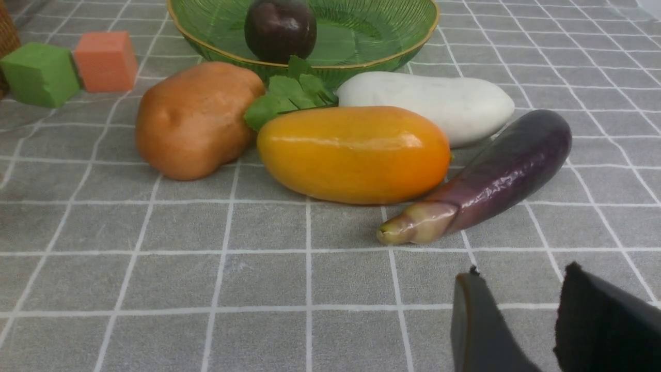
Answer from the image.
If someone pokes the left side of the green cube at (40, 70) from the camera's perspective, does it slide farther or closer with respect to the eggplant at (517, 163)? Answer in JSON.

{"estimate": "closer"}

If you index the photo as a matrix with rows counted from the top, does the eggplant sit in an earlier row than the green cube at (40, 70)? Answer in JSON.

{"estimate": "no"}

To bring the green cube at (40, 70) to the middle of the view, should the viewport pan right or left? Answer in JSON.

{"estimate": "left"}

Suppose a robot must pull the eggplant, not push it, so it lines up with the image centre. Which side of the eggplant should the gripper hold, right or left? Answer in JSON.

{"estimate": "left"}

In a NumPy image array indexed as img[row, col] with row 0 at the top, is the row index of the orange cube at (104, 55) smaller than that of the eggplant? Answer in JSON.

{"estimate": "yes"}

